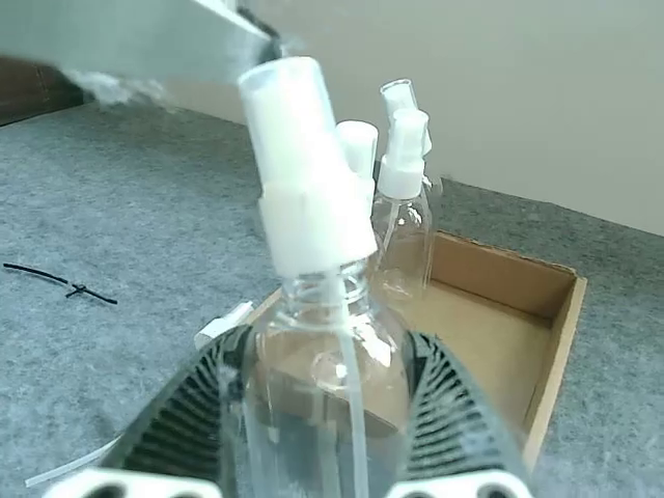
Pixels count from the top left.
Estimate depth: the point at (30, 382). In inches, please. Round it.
10 inches
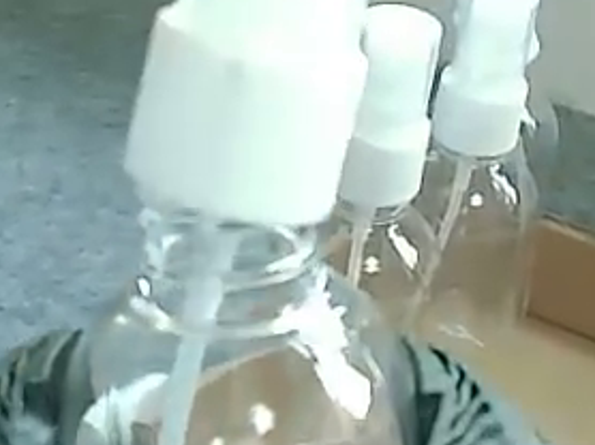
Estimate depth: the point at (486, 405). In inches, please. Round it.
4 inches
